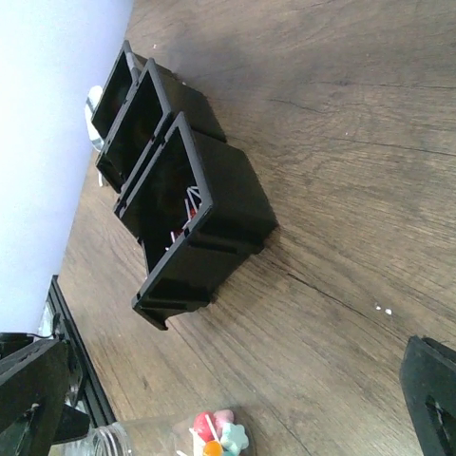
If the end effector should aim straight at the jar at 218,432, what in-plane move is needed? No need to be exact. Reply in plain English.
The offset is 0 inches left and 8 inches down.

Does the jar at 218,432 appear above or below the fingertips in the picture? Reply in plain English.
The jar at 218,432 appears below the fingertips in the picture.

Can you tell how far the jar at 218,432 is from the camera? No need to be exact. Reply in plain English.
I'd estimate 11 inches.

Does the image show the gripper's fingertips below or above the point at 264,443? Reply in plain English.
The gripper's fingertips appear above the point at 264,443 in the image.

